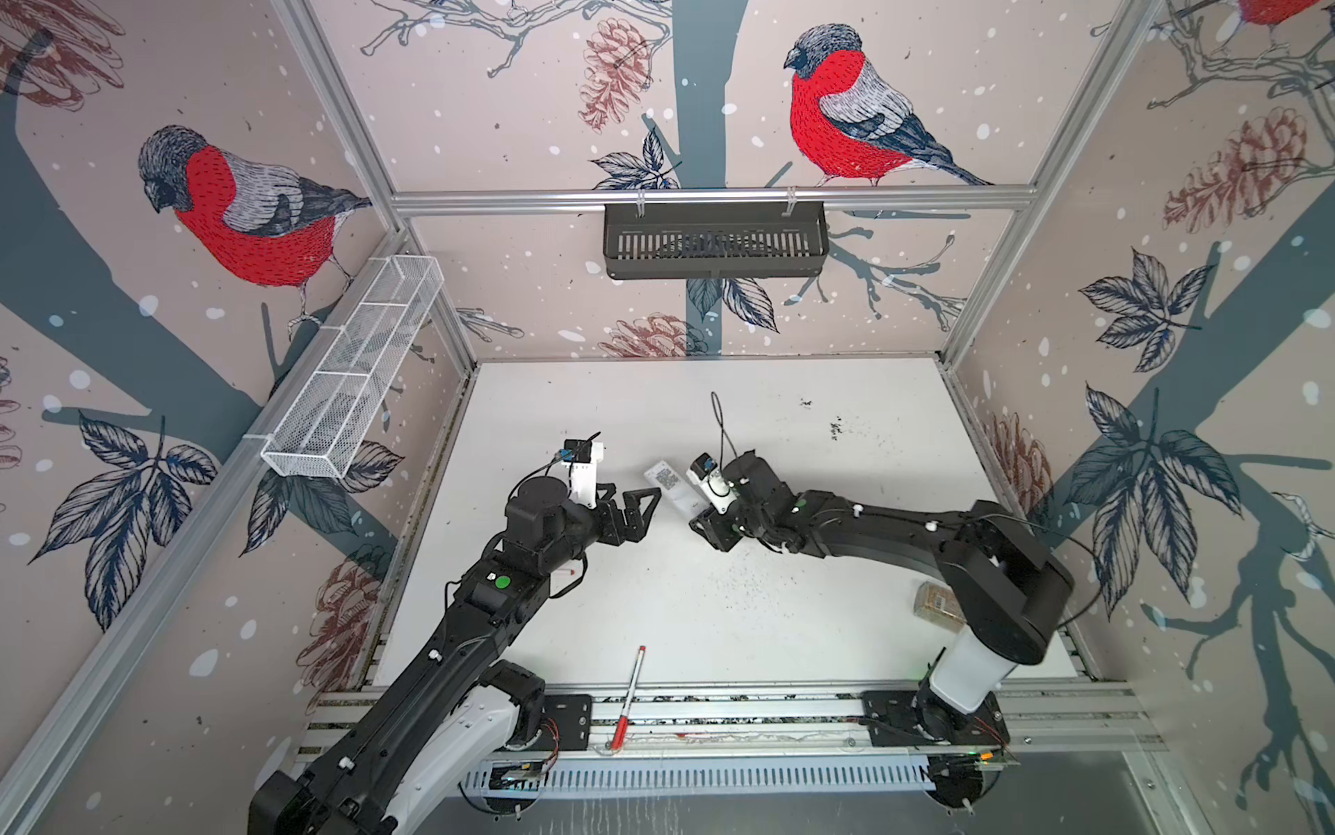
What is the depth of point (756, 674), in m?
0.80
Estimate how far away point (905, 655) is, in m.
0.81
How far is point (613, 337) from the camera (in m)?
1.26
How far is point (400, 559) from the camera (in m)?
0.98
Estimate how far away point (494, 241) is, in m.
1.05
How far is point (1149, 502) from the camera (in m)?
0.72
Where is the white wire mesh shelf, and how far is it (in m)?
(375, 323), 0.883 m
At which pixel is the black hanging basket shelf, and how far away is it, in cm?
(642, 241), 97.7 cm
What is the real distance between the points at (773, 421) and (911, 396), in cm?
33.5
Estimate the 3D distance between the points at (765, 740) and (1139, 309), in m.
0.83
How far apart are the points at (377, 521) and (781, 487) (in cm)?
75.2
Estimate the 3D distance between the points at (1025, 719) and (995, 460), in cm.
51.6
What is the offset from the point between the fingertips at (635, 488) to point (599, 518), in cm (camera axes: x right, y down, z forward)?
-4.0, 2.4, -9.1
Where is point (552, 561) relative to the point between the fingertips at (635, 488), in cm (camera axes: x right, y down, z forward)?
-8.8, 6.3, -15.4
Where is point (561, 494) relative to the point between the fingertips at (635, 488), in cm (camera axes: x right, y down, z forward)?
-7.1, -2.4, -17.9
